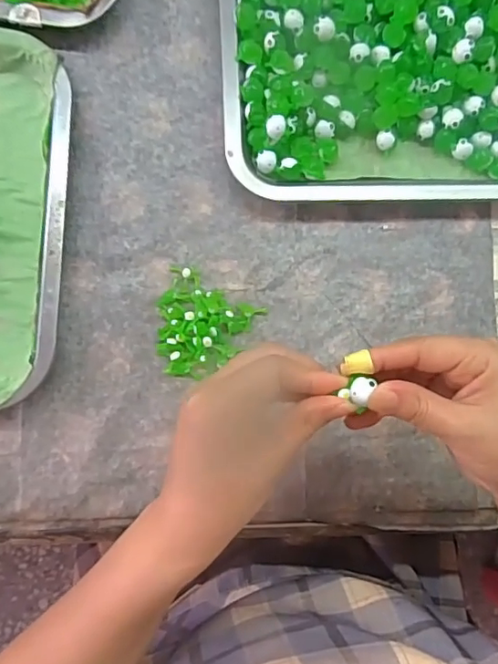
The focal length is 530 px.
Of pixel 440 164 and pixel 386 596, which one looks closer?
pixel 386 596

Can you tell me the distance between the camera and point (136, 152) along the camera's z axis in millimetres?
380

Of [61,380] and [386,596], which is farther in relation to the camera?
[61,380]

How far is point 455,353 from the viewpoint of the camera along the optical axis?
0.25 metres

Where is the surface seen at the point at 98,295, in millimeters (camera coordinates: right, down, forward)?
(-99, -23, 369)

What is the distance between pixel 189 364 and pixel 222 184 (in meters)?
0.13

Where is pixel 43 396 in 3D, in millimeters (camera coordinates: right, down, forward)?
(-133, 43, 363)

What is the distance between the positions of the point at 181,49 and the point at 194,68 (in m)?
0.02

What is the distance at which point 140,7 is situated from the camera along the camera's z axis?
388mm

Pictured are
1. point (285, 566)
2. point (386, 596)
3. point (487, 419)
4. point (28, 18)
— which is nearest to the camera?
point (487, 419)

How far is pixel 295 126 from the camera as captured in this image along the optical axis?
1.196ft

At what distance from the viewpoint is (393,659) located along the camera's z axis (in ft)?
0.86

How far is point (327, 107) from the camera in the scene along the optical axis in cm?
36.8

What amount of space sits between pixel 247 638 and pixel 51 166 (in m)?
0.31

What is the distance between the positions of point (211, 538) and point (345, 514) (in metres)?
0.13

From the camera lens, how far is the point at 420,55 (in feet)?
1.18

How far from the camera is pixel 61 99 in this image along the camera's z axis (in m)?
0.36

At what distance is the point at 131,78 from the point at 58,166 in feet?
0.27

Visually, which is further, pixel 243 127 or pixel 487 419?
pixel 243 127

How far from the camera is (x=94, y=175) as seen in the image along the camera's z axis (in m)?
0.38

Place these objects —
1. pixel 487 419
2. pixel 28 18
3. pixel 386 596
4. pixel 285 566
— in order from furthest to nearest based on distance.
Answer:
pixel 285 566 > pixel 28 18 > pixel 386 596 > pixel 487 419

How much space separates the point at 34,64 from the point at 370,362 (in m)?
0.30

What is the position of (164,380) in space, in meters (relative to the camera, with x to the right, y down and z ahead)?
(-0.055, 0.034, 0.366)
